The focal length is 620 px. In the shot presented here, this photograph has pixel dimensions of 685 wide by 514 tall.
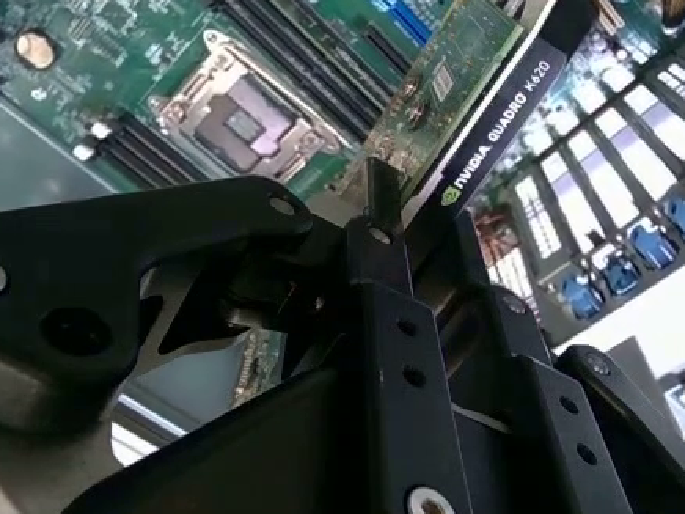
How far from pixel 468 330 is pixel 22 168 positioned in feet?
1.070

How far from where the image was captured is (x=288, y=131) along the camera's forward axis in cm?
38.0

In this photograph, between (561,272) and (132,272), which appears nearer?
(132,272)

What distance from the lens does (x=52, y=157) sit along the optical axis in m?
0.386

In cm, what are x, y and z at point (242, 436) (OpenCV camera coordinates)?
(-1.1, 2.0, 7.2)

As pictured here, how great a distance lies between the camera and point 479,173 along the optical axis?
0.435ft

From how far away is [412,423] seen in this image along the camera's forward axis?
74 millimetres

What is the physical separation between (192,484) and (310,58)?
0.321 meters

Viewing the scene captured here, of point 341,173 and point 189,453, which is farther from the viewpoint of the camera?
point 341,173

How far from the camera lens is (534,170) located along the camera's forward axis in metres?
0.375

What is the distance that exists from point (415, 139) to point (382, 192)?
0.021m

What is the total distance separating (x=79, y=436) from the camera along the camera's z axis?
7.0 centimetres

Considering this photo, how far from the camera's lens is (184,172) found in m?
0.402

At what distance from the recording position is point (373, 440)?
7.0cm

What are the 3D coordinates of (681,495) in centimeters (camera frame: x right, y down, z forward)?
(4.8, 3.4, 8.6)

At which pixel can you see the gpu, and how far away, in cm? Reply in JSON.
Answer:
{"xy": [475, 91], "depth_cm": 12.8}

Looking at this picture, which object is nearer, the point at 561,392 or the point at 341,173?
the point at 561,392
